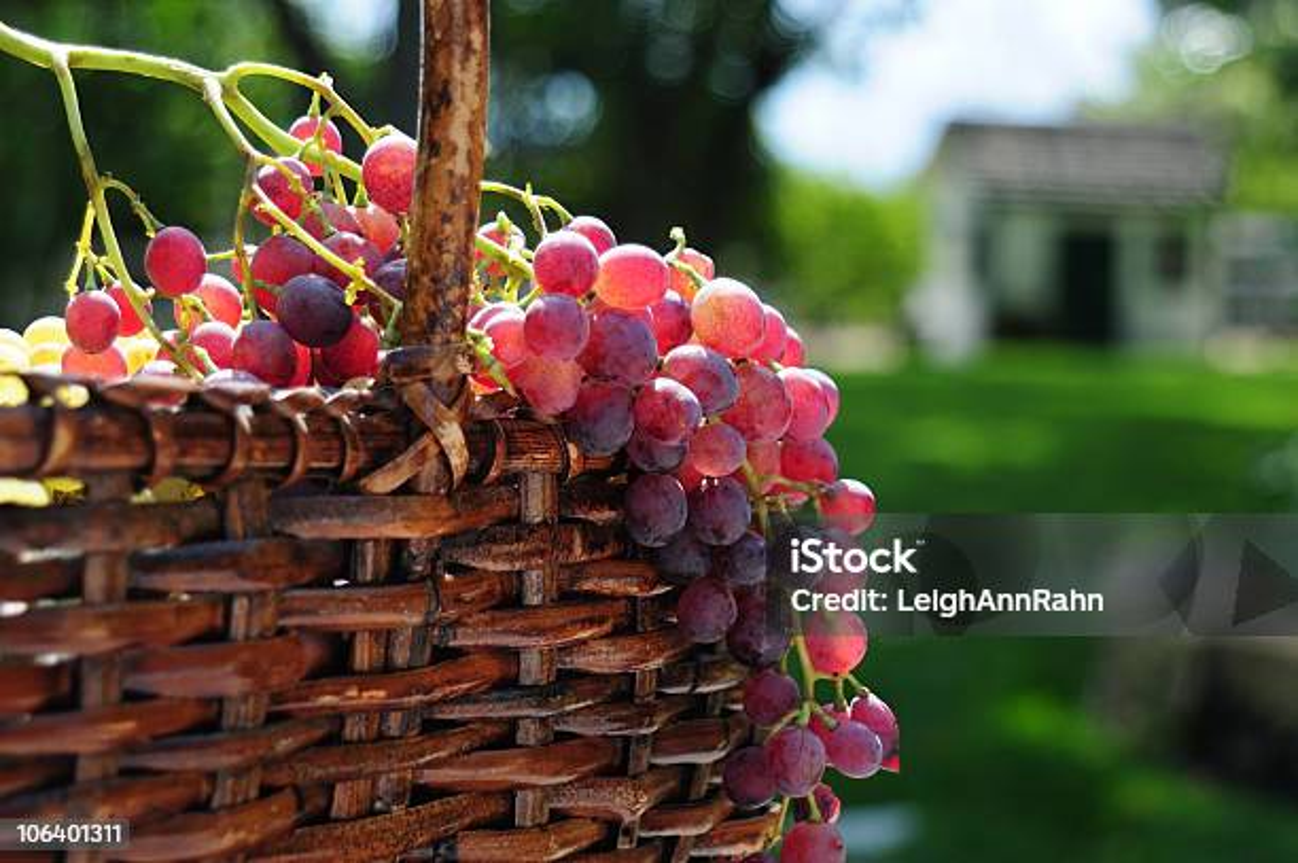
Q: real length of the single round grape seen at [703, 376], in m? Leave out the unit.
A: 0.021
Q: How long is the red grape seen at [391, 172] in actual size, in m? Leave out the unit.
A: 0.020
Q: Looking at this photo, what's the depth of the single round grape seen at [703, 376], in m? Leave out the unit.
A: 0.648
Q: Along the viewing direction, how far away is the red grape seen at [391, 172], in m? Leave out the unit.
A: 0.650
